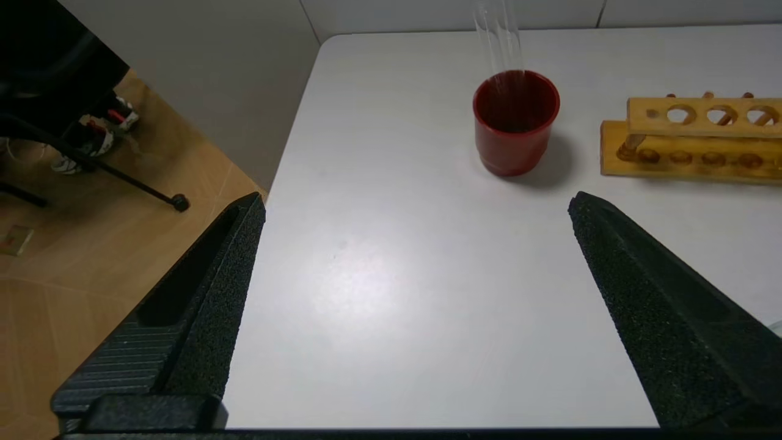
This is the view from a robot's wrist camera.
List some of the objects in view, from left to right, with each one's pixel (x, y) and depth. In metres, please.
- black office chair: [54, 70], 1.203 m
- shoe: [91, 139], 1.869 m
- shoe: [123, 115], 1.914 m
- red cup: [515, 112], 0.445 m
- wooden test tube rack: [709, 137], 0.409 m

